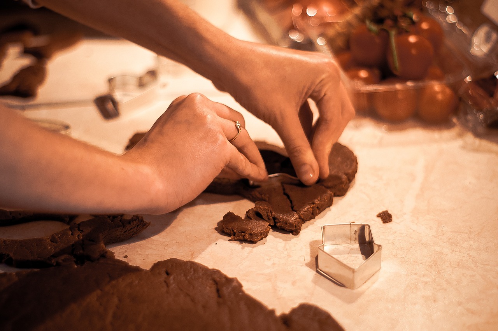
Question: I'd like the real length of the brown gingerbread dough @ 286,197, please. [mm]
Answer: 197 mm

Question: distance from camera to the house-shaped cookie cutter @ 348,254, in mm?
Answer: 465 mm

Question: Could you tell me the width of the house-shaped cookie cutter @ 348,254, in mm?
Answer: 50 mm

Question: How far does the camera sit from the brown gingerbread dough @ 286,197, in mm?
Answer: 512 mm

